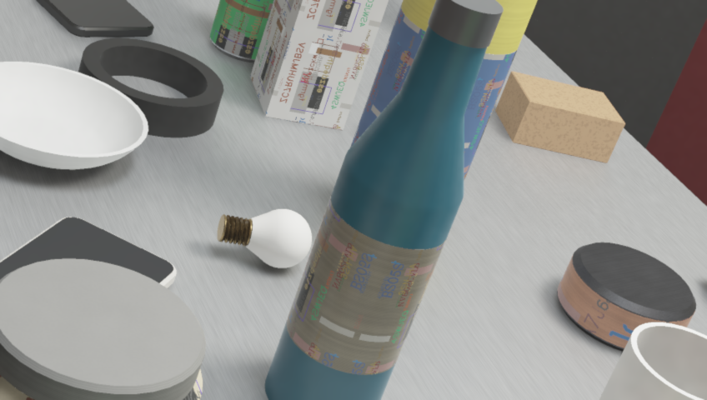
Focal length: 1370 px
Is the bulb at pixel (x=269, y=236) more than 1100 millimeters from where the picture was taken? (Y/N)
N

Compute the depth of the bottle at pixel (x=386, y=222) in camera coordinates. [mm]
634

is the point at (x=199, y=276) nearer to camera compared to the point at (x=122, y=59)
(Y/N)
Y

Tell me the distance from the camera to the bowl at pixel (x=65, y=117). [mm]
887

